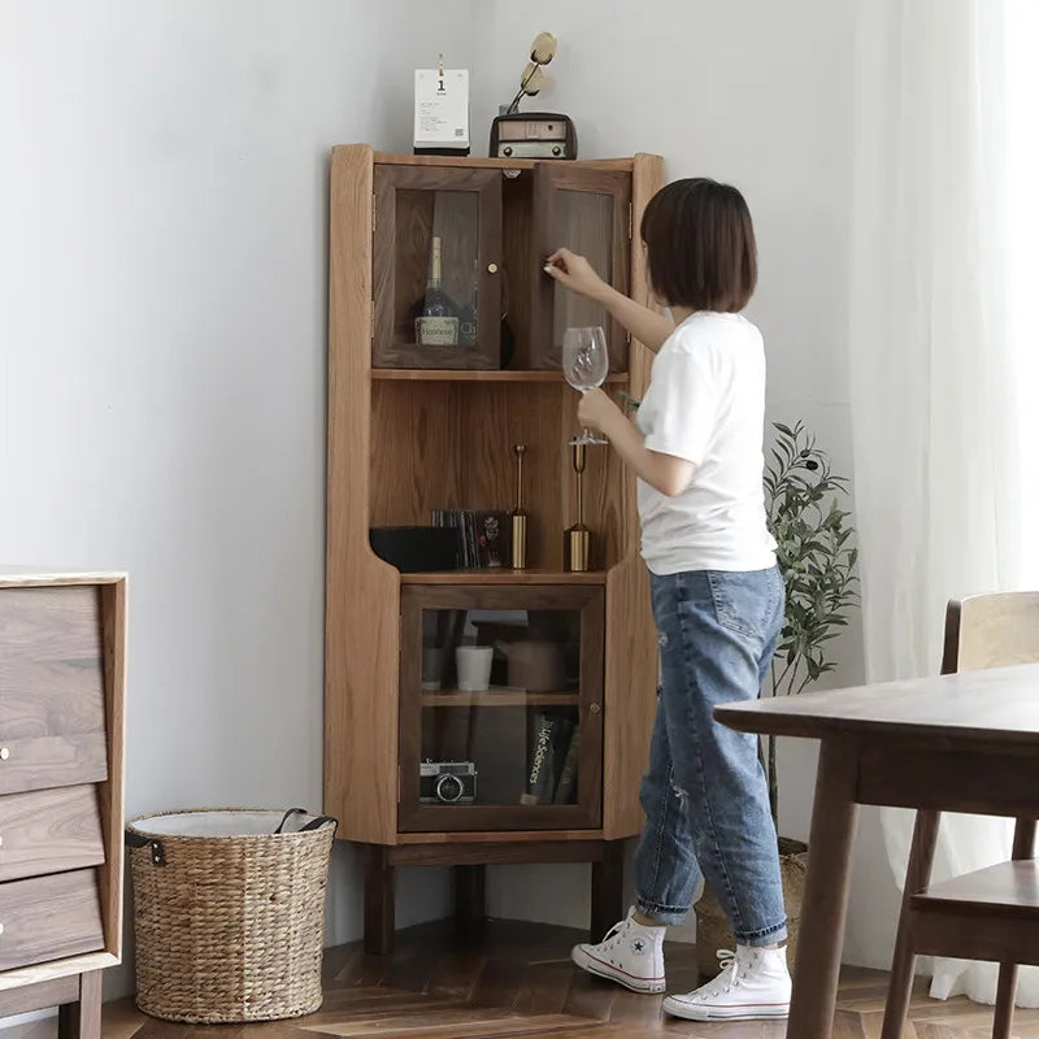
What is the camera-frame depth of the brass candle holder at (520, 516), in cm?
666.5
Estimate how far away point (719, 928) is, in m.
5.878
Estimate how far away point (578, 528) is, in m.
6.458
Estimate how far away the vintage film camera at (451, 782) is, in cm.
620.1
